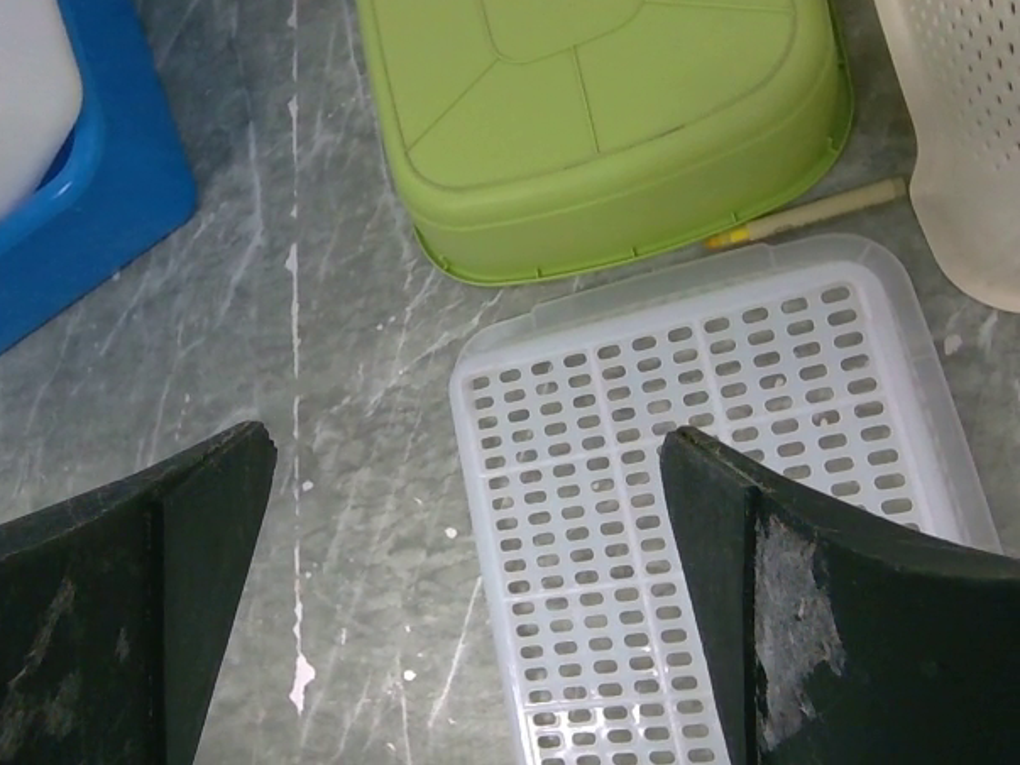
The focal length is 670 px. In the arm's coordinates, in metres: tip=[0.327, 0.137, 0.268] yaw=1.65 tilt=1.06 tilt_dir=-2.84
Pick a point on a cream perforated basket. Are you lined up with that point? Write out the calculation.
Cream perforated basket: at (946, 5)
Going straight down, the gripper lands at: (614, 439)
Error right in the image ≈ 0.143 m
Error up in the image ≈ 0.181 m
Image right, in the arm's axes = (cos(yaw), sin(yaw)) = (cos(1.65), sin(1.65)) = (-0.079, 0.997)
Image up, in the arm's axes = (-sin(yaw), cos(yaw)) = (-0.997, -0.079)
Move = error right × image right + error up × image up = 0.143 × (-0.079, 0.997) + 0.181 × (-0.997, -0.079) = (-0.192, 0.128) m
Goal = tip + move = (0.327, 0.137) + (-0.192, 0.128) = (0.135, 0.265) m
Length of the move = √((-0.192)² + 0.128²) = 0.231 m
Lined up (within 0.02 m)? 0.231 ≥ 0.02, so no
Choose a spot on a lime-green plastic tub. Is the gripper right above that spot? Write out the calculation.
Lime-green plastic tub: at (589, 114)
Going straight down, the gripper lands at: (614, 439)
Error right in the image ≈ -0.013 m
Error up in the image ≈ 0.165 m
Image right, in the arm's axes = (cos(yaw), sin(yaw)) = (cos(1.65), sin(1.65)) = (-0.079, 0.997)
Image up, in the arm's axes = (-sin(yaw), cos(yaw)) = (-0.997, -0.079)
Move = error right × image right + error up × image up = -0.013 × (-0.079, 0.997) + 0.165 × (-0.997, -0.079) = (-0.163, -0.026) m
Goal = tip + move = (0.327, 0.137) + (-0.163, -0.026) = (0.164, 0.111) m
Length of the move = √((-0.163)² + (-0.026)²) = 0.165 m
Lined up (within 0.02 m)? 0.165 ≥ 0.02, so no
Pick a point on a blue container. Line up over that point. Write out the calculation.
Blue container: at (115, 192)
Going straight down, the gripper lands at: (614, 439)
Error right in the image ≈ -0.336 m
Error up in the image ≈ 0.166 m
Image right, in the arm's axes = (cos(yaw), sin(yaw)) = (cos(1.65), sin(1.65)) = (-0.079, 0.997)
Image up, in the arm's axes = (-sin(yaw), cos(yaw)) = (-0.997, -0.079)
Move = error right × image right + error up × image up = -0.336 × (-0.079, 0.997) + 0.166 × (-0.997, -0.079) = (-0.139, -0.348) m
Goal = tip + move = (0.327, 0.137) + (-0.139, -0.348) = (0.188, -0.211) m
Length of the move = √((-0.139)² + (-0.348)²) = 0.375 m
Lined up already (within 0.02 m)? 0.375 ≥ 0.02, so no
